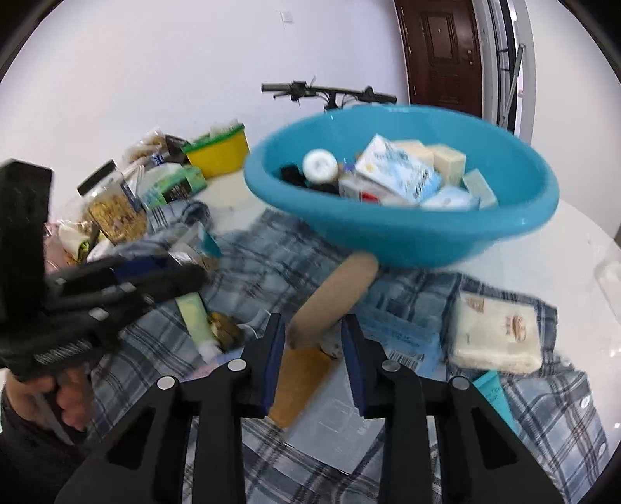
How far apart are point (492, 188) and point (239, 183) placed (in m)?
0.424

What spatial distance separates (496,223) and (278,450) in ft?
0.644

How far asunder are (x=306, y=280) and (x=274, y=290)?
3.2 cm

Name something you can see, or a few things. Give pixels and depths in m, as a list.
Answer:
- white tissue pack [497, 333]: 0.121 m
- white sheet [342, 415]: 0.114 m
- brown card [299, 380]: 0.144 m
- tan cylinder [334, 299]: 0.118 m

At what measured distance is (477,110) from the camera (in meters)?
2.457

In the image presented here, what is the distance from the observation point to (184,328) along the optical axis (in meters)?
0.208

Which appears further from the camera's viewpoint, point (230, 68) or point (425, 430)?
point (230, 68)

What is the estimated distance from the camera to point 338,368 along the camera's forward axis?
0.426 ft

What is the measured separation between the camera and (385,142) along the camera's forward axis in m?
0.233

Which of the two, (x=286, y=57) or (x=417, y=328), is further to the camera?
(x=286, y=57)

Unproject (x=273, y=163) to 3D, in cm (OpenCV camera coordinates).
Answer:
(-4.1, -10.9, 25.4)

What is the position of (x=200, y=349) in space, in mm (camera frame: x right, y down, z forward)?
(-93, 77, 177)

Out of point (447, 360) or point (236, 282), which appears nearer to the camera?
point (447, 360)

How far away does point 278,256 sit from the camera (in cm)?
25.2

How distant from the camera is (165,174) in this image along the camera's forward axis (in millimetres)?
404

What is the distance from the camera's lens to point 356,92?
691mm

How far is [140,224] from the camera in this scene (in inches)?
14.71

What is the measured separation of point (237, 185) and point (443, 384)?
44.3 cm
